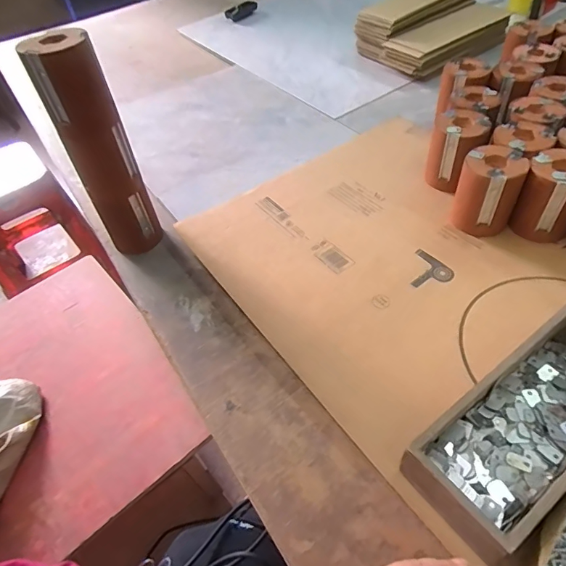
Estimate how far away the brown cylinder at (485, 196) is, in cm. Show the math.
Edge pixels: (505, 147), (469, 235)
True span ≈ 13.4 cm
Span in pixels = √((505 - 469)² + (235 - 147)²) = 95 px
Focal length ≈ 420 px
Distance = focal length × true span / span in pixels = 420 × 13.4 / 95 = 59.2 cm
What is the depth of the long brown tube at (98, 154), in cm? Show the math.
Edge pixels: (46, 32), (154, 247)
True span ≈ 32.9 cm
Span in pixels = √((154 - 46)² + (247 - 32)²) = 241 px
Distance = focal length × true span / span in pixels = 420 × 32.9 / 241 = 57.3 cm
